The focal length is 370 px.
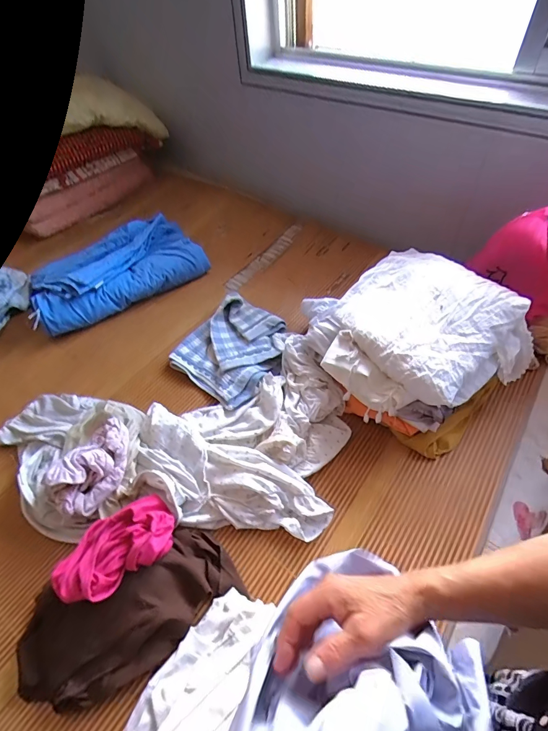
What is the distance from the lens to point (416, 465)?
2.277 ft

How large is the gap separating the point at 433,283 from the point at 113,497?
0.721 meters

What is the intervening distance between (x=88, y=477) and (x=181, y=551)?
204 mm

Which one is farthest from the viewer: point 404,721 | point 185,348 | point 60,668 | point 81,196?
point 81,196

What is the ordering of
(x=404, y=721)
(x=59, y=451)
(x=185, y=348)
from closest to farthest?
(x=404, y=721) < (x=59, y=451) < (x=185, y=348)

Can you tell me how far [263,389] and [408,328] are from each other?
0.309 meters

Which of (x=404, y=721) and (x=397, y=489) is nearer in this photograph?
(x=404, y=721)

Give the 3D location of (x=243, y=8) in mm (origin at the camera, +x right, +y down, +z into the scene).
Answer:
(-88, -1010, 1054)

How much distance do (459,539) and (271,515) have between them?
312 millimetres

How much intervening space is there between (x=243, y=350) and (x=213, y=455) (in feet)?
0.906

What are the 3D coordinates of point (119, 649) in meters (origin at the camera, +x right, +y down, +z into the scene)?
(-0.216, 0.398, 0.523)

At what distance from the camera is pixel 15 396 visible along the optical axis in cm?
89.8

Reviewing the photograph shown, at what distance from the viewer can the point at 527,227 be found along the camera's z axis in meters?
0.715

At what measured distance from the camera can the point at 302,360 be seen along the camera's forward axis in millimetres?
807

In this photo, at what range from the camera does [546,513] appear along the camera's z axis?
652 mm

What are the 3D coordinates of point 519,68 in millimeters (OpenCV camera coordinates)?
(530, -642, 802)

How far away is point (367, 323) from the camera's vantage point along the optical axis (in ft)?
2.320

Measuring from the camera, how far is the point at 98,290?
3.277 ft

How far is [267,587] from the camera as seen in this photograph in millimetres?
587

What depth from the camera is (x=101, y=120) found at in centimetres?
129.3

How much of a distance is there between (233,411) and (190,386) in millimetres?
144

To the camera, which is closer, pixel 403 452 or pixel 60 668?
pixel 60 668
